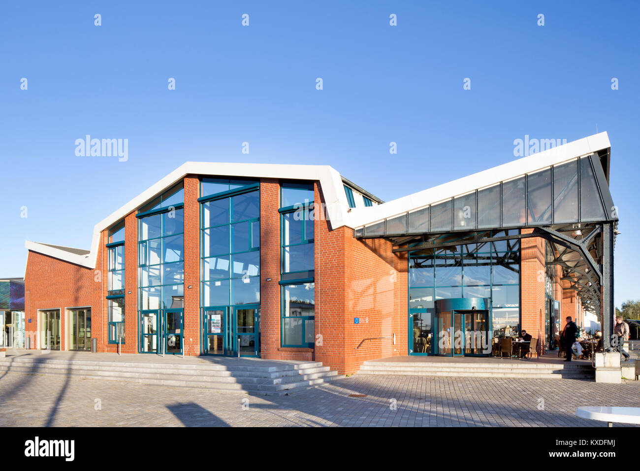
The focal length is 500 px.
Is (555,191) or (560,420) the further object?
(555,191)

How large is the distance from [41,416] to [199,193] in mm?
12431

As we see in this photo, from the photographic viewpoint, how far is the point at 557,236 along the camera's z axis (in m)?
15.7

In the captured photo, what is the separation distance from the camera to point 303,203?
18297mm

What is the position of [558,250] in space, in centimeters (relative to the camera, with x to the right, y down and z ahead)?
(1278, 78, 2688)

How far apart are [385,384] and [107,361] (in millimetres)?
10551

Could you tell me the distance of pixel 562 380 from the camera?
1505cm

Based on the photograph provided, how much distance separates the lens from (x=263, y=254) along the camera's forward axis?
1897cm

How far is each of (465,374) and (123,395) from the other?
1044 centimetres

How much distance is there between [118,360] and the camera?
19.2m

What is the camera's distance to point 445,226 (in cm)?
1672

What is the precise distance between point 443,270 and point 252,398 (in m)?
11.6

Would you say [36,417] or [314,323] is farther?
[314,323]

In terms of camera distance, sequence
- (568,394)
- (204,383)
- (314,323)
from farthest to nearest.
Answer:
(314,323)
(204,383)
(568,394)

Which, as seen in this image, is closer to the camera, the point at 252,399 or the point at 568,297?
the point at 252,399

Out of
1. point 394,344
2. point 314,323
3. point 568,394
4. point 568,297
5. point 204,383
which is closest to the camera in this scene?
point 568,394

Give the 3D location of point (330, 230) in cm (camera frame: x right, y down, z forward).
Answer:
(37, -16, 1730)

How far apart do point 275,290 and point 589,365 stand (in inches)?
421

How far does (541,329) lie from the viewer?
21.2m

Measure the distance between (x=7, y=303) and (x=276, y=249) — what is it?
1080 inches

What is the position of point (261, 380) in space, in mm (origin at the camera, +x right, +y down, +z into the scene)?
(-1599, 3959, 13719)

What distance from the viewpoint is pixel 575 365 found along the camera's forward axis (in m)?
15.9

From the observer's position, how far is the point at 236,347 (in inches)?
777
